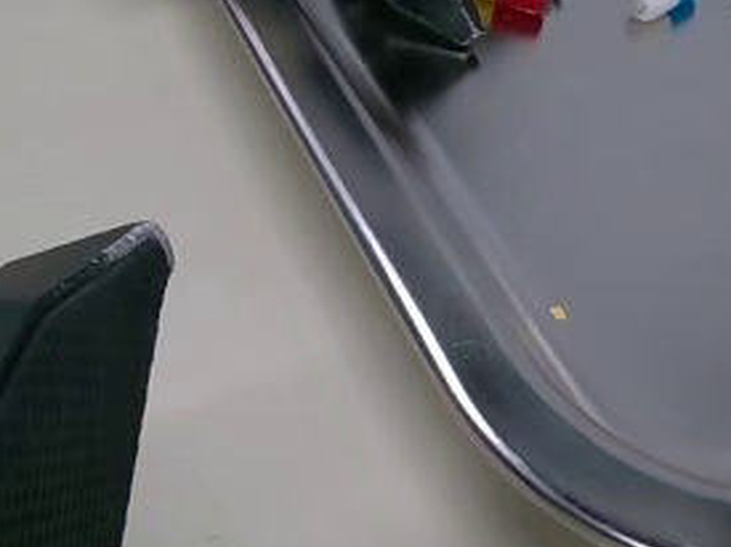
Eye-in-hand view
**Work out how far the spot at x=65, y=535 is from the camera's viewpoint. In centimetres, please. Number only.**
7.7

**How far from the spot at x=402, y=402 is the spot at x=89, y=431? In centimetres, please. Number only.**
7.9

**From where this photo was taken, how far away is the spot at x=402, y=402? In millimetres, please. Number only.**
157

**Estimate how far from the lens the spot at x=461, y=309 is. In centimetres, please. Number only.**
14.6

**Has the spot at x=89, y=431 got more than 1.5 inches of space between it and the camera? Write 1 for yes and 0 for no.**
1

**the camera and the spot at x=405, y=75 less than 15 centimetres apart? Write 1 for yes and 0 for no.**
0

